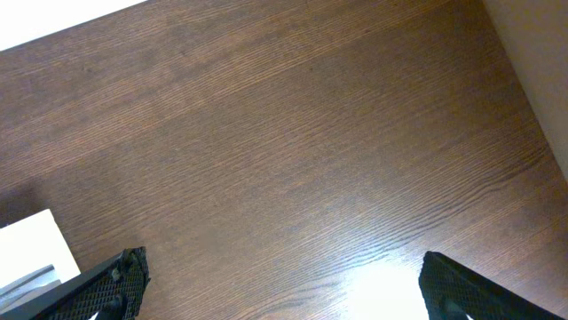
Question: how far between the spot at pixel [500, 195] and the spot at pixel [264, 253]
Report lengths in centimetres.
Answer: 33 centimetres

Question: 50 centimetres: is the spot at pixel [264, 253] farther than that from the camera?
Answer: no

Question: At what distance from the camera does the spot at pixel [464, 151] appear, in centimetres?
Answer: 39 centimetres

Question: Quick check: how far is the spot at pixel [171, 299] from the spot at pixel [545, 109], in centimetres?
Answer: 55 centimetres

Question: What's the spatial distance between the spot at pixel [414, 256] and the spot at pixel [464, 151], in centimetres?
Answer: 16 centimetres

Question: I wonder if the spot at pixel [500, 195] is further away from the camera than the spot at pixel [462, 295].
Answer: yes

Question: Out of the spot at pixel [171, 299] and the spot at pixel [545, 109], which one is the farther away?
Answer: the spot at pixel [545, 109]

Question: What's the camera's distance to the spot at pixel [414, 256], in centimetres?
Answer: 37 centimetres

